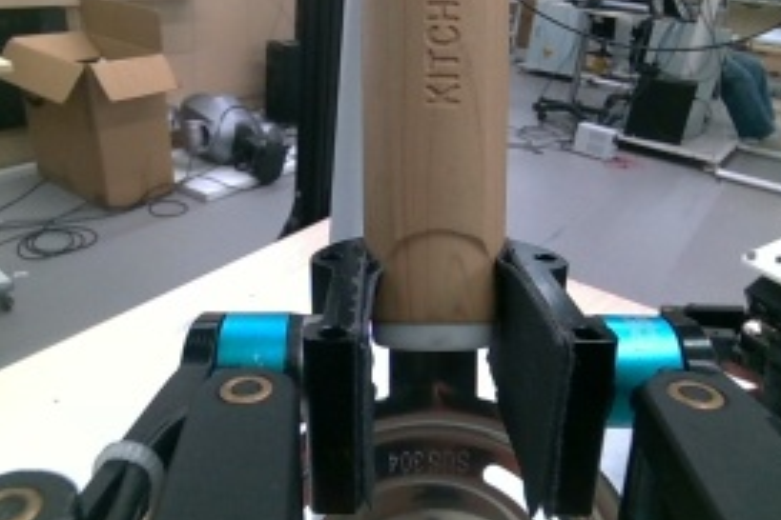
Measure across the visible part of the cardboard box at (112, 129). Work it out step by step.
Physical size ≈ 71.0 cm
Edge pixels: (75, 31), (140, 199)
Size in pixels = √((140 − 75)² + (199 − 31)²) = 180 px
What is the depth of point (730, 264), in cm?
233.5
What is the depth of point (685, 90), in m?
3.485
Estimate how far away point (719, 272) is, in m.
2.260
